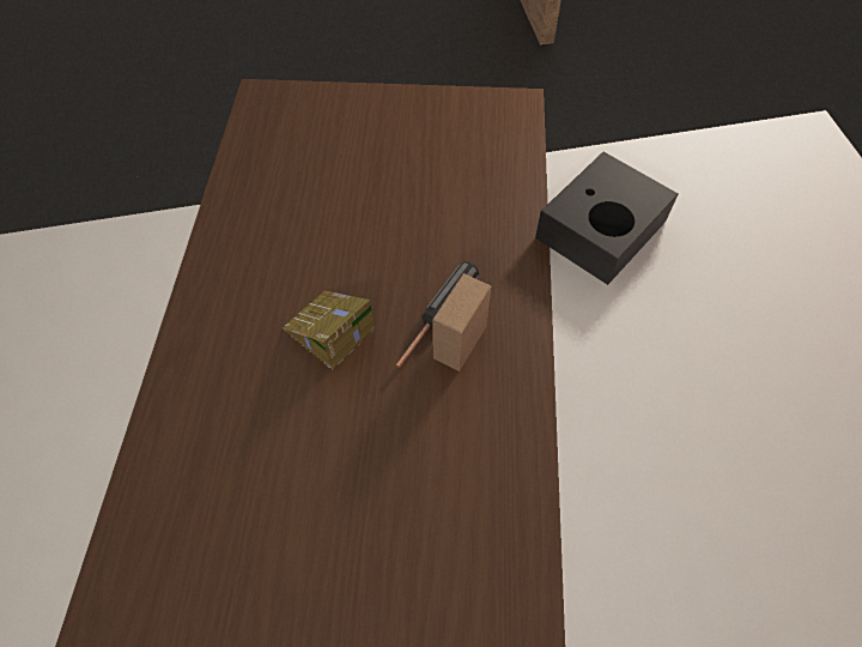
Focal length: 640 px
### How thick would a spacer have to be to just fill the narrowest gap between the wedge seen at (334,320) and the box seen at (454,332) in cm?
5.1 cm

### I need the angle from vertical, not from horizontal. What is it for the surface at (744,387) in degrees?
90°

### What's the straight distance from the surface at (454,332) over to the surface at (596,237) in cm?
14.4 cm

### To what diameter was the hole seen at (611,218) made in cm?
3.6 cm

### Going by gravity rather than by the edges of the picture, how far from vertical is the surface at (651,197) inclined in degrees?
90°

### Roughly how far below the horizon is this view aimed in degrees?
59°

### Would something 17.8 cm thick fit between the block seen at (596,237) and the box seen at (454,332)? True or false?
False

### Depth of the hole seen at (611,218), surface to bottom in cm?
2.9 cm

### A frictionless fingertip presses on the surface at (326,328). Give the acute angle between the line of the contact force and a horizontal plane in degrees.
54°

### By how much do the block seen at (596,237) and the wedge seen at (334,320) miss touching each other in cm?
15.5 cm

